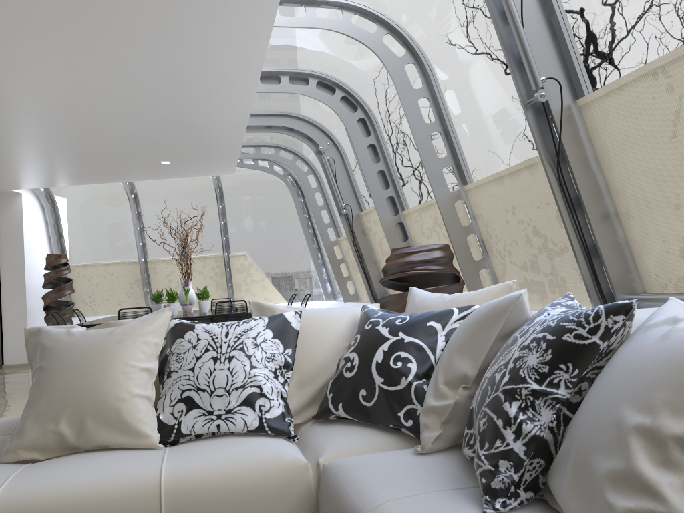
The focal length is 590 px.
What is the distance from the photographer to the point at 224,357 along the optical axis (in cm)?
220

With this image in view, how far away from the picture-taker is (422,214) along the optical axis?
579cm

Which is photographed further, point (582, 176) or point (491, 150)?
point (491, 150)

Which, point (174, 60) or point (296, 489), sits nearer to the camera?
point (296, 489)

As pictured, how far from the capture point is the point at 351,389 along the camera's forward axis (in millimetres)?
2157

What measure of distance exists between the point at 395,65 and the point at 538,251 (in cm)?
190

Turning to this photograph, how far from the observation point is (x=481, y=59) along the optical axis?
13.4 ft

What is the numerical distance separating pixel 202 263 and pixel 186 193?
4.37 feet

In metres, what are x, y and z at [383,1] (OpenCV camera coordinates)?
(0.32, -1.96, 4.55)

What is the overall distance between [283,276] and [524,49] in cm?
844

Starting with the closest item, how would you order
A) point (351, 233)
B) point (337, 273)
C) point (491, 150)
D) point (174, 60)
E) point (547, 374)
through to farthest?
point (547, 374)
point (491, 150)
point (174, 60)
point (351, 233)
point (337, 273)

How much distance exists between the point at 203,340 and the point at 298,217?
8734 millimetres

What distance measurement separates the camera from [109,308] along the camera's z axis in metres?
11.3

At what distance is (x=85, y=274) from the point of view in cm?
1110

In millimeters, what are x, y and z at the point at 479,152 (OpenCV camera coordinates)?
(1048, -793, 4524)

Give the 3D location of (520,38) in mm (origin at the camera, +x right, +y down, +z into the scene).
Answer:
(955, -1166, 3168)

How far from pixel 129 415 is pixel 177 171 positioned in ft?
24.4

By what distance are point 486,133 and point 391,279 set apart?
4.21ft

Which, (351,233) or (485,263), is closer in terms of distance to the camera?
(485,263)

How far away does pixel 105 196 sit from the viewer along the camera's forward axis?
35.4 feet

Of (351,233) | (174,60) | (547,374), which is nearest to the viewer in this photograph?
(547,374)

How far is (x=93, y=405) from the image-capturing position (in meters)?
2.05

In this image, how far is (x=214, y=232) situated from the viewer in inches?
433
